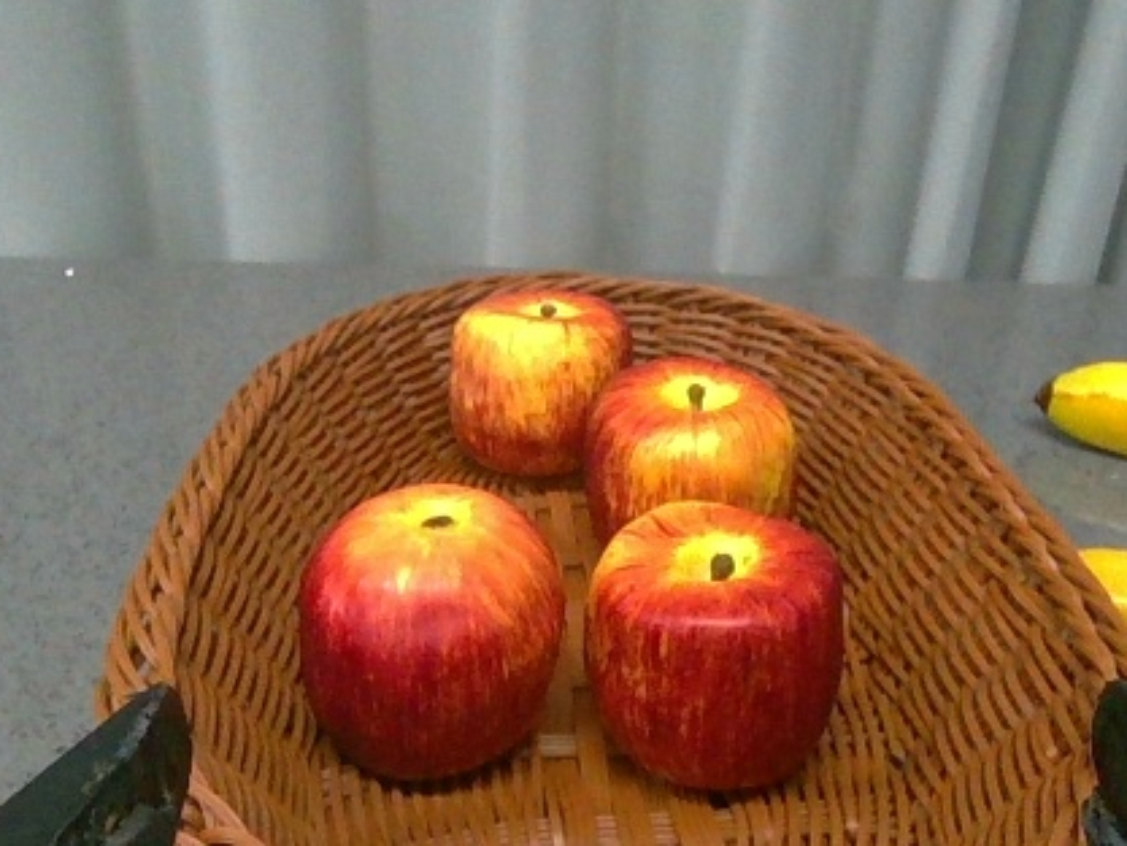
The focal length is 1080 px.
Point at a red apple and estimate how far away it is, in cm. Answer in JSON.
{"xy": [531, 352], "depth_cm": 37.8}
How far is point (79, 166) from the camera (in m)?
0.673
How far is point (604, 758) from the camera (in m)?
0.283
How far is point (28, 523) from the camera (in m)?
0.408
